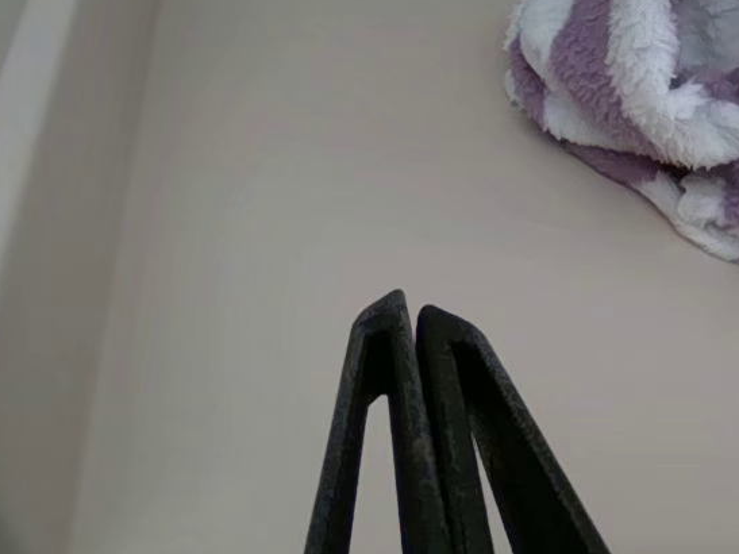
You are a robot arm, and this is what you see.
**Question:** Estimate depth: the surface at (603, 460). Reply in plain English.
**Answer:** The range from the camera to the surface at (603, 460) is 20.6 cm.

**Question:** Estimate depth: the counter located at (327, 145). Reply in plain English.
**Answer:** The range from the camera to the counter located at (327, 145) is 29.0 cm.

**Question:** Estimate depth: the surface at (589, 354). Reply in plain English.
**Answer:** The range from the camera to the surface at (589, 354) is 22.8 cm.

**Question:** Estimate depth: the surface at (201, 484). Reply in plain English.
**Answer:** The range from the camera to the surface at (201, 484) is 20.5 cm.

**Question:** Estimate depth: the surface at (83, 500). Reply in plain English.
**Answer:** The range from the camera to the surface at (83, 500) is 20.3 cm.

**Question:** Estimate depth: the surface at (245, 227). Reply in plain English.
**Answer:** The range from the camera to the surface at (245, 227) is 26.7 cm.

